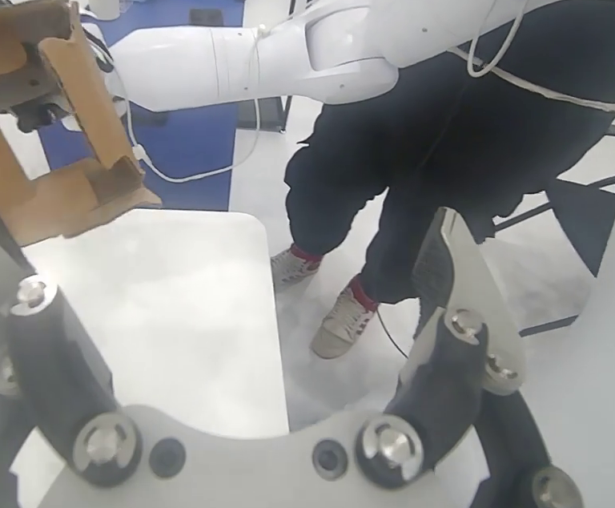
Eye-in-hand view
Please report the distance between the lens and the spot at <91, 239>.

0.593 m

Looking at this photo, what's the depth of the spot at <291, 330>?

1.347 m

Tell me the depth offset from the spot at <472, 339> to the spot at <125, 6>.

0.795 m

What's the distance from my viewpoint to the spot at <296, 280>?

1.415 m

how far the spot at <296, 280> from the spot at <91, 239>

0.888 m

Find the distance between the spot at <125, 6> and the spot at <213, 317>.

0.884 m

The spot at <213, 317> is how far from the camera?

0.567 m

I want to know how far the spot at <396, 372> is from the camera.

1.347 m

